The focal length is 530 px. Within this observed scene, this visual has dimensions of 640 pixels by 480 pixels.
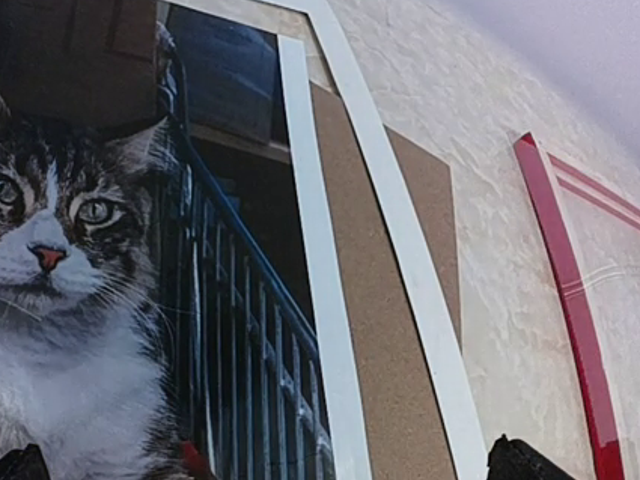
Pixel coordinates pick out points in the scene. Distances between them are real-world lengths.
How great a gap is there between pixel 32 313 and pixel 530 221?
0.330 m

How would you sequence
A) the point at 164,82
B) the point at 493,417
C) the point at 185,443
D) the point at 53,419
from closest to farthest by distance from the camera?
the point at 53,419 → the point at 185,443 → the point at 164,82 → the point at 493,417

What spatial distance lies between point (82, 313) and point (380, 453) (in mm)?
125

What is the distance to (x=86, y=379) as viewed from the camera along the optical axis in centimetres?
14.8

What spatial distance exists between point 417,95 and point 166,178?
0.213 m

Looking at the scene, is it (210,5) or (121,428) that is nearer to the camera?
(121,428)

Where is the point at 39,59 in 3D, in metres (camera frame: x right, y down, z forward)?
(-0.113, -0.074, 0.186)

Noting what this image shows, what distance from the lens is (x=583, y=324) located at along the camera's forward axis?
32.8 cm

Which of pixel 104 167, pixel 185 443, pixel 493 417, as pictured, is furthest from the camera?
pixel 493 417

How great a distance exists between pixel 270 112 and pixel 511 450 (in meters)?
0.197

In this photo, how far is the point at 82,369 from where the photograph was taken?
0.486ft

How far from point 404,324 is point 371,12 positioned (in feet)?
0.815

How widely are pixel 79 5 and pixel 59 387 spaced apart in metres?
0.171

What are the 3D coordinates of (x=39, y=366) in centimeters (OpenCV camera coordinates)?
(-8.3, 3.9, 14.1)

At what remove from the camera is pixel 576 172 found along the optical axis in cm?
43.5

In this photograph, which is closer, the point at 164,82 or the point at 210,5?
the point at 164,82

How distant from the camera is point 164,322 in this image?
17.2cm

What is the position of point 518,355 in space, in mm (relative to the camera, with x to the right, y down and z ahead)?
(115, 66, 288)

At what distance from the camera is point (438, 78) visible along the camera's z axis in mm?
385

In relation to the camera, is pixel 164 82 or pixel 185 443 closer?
pixel 185 443

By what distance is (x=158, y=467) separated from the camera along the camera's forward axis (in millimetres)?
149

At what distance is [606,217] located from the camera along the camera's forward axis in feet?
1.572

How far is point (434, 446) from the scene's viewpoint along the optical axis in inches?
8.51
